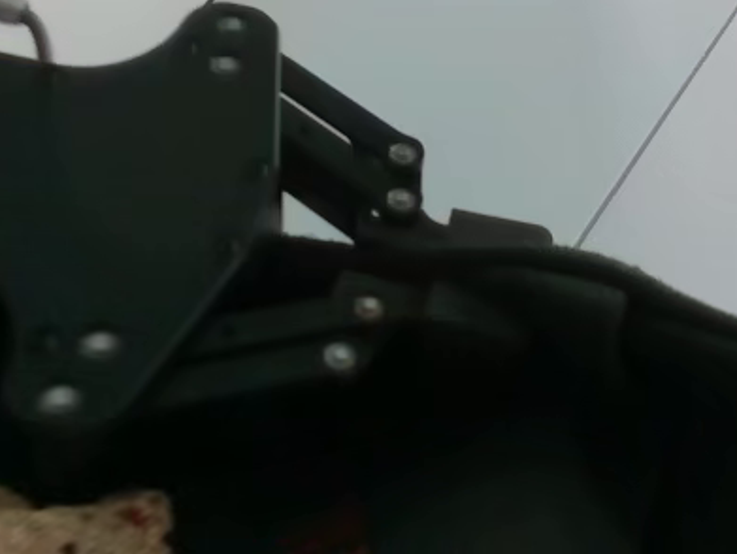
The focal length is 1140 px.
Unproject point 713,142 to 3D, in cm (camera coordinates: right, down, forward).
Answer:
(19.1, -7.5, 63.1)

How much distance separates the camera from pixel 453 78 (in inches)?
28.67

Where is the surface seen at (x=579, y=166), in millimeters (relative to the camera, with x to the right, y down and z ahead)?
(122, -64, 655)

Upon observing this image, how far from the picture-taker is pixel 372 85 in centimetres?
75.1

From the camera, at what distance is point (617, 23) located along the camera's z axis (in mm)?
703

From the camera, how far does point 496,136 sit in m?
0.690

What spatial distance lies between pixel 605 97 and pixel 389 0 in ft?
0.614

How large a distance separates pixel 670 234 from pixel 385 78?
0.233 meters

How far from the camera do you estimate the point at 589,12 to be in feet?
2.346

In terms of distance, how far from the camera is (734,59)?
0.655 meters

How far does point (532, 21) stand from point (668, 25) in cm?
8.7

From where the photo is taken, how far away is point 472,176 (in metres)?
0.681

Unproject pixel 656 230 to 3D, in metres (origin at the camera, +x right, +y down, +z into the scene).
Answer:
(0.155, -0.025, 0.613)

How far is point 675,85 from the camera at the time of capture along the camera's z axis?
2.169 ft

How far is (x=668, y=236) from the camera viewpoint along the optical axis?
0.608 metres

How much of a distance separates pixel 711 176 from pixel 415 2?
0.256 metres
